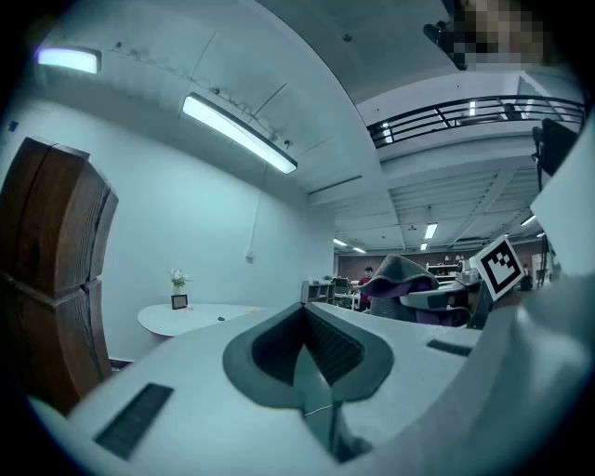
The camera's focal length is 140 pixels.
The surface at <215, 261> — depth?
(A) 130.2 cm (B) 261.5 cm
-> A
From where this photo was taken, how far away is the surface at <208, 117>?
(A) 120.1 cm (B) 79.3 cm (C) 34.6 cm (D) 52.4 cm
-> B
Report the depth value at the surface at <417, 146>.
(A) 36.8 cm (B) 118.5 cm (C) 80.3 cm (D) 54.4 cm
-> B
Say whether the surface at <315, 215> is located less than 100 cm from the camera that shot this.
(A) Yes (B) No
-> B
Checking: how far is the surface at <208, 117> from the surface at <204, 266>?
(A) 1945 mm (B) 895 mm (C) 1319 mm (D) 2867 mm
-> C
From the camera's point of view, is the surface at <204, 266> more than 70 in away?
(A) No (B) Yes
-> A
